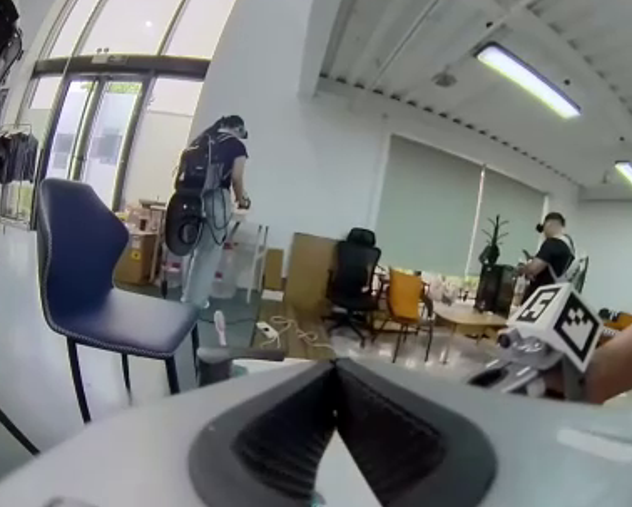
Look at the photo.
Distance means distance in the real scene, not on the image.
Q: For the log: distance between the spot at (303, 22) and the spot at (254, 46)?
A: 0.72m
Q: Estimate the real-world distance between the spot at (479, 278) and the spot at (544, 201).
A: 2.09m
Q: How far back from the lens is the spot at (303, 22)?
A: 2.50m
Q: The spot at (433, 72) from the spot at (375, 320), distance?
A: 2.79m
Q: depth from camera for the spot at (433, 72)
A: 2.04m
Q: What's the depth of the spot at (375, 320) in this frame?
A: 2.86m
